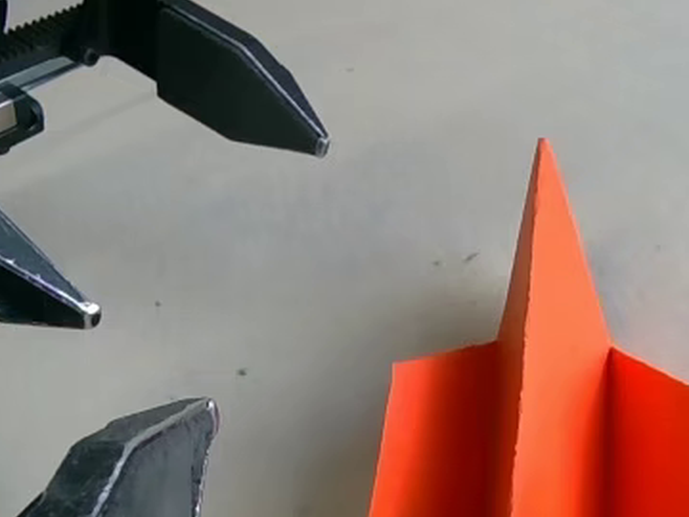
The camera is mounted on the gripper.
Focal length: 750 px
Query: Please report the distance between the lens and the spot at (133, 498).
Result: Estimated at 7.4 centimeters.
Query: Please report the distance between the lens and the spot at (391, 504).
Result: Estimated at 12.0 centimeters.
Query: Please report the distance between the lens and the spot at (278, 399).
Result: Estimated at 20.1 centimeters.
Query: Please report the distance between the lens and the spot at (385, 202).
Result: Estimated at 24.5 centimeters.
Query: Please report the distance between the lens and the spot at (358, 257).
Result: Estimated at 23.1 centimeters.
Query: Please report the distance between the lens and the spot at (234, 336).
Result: Estimated at 22.1 centimeters.
